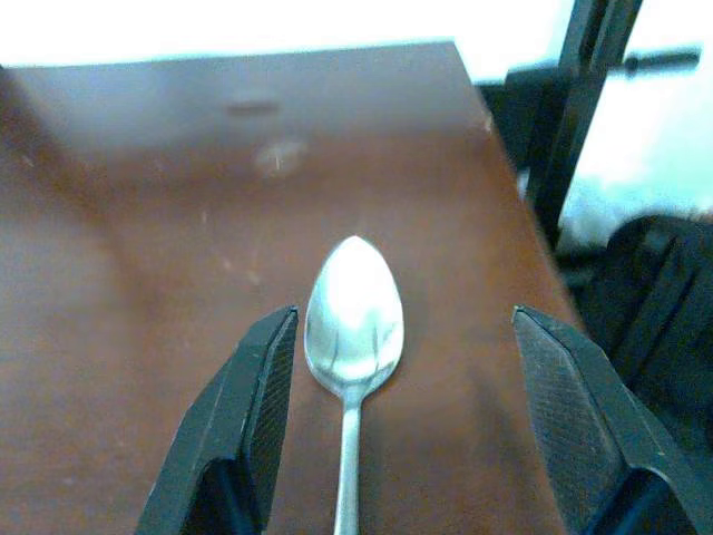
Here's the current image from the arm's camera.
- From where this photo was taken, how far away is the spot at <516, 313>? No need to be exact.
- 4in.
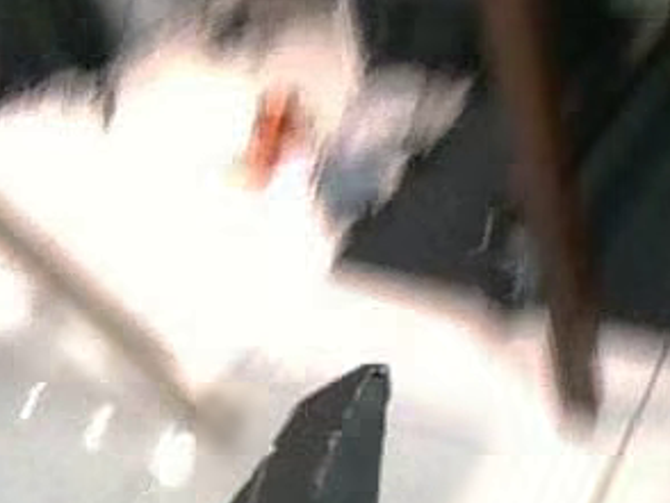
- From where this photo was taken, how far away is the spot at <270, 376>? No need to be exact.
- 50in.
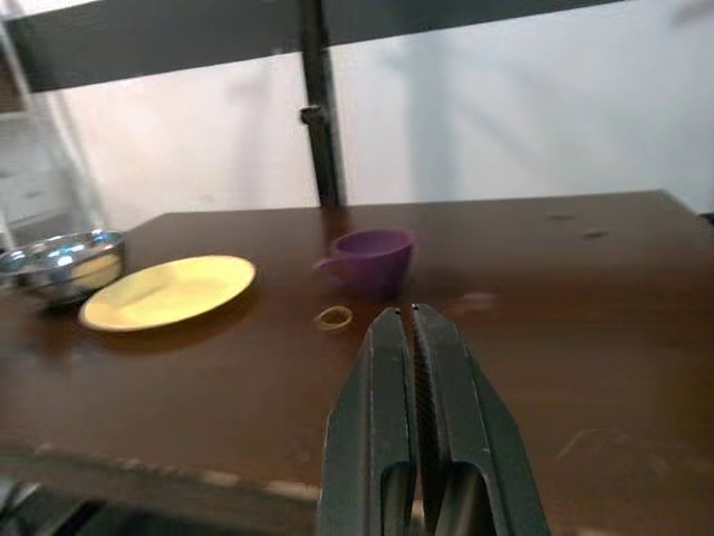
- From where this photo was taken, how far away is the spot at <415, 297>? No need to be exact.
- 19in.
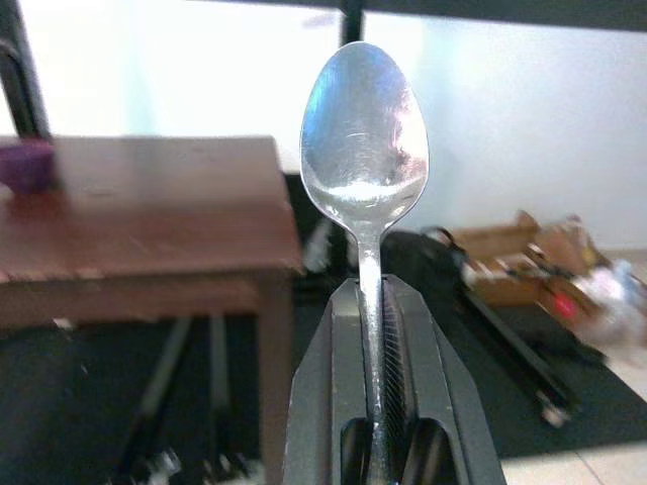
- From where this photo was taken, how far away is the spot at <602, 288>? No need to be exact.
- 50in.
